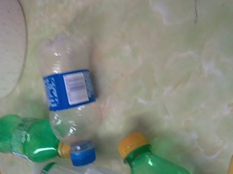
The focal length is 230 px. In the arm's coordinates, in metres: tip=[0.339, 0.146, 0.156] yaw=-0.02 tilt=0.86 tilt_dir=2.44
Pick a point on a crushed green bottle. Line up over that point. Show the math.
Crushed green bottle: at (24, 140)
Going straight down, the gripper lands at: (223, 125)
Gap right in the picture ≈ -0.236 m
Gap up in the picture ≈ -0.030 m
Picture right, in the arm's axes = (cos(yaw), sin(yaw)) = (cos(-0.02), sin(-0.02)) = (1.000, -0.020)
Picture up, in the arm's axes = (-sin(yaw), cos(yaw)) = (0.020, 1.000)
Move = gap right × picture right + gap up × picture up = -0.236 × (1.000, -0.020) + (-0.030) × (0.020, 1.000) = (-0.237, -0.025) m
New position = tip + move = (0.339, 0.146) + (-0.237, -0.025) = (0.102, 0.121) m
Distance to move = √((-0.237)² + (-0.025)²) = 0.238 m
Lined up before the move (within 0.02 m)? 0.238 ≥ 0.02, so no
